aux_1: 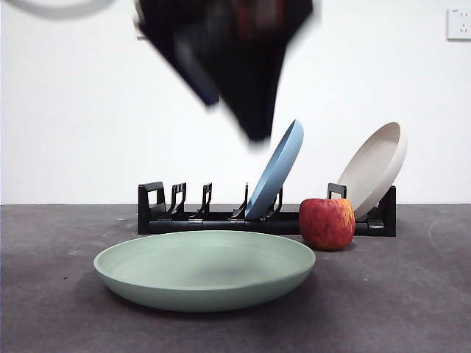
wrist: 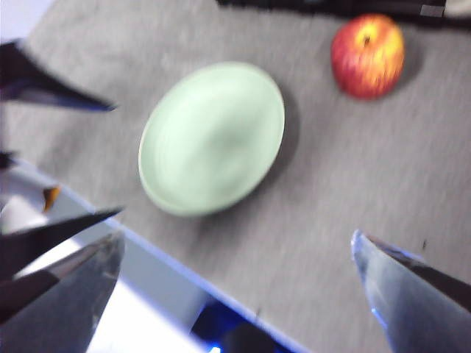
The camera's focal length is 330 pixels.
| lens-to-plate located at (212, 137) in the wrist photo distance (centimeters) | 43 |
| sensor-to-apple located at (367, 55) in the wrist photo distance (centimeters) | 31 |
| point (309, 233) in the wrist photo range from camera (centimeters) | 33 |
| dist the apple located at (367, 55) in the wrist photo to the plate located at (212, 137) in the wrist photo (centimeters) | 21 |
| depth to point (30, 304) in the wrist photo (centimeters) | 8 |
